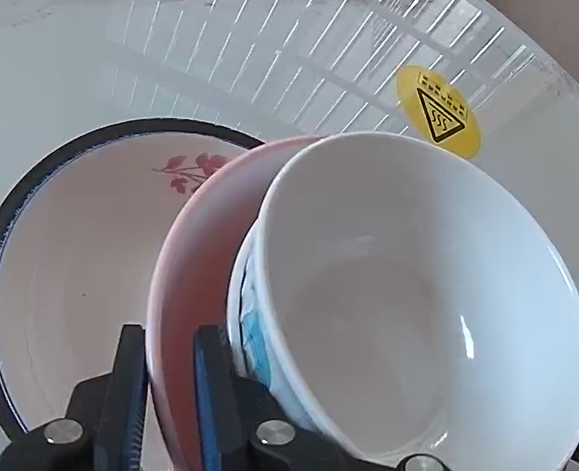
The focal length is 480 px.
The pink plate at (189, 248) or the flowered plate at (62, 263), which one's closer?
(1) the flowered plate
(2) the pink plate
(2)
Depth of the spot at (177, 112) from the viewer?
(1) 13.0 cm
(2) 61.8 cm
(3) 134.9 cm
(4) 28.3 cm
(4)
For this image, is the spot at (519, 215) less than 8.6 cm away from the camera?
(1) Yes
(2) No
(2)
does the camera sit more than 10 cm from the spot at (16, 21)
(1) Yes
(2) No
(1)
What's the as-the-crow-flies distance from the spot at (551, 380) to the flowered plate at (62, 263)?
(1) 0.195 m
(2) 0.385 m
(1)
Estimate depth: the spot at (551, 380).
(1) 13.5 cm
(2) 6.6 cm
(1)
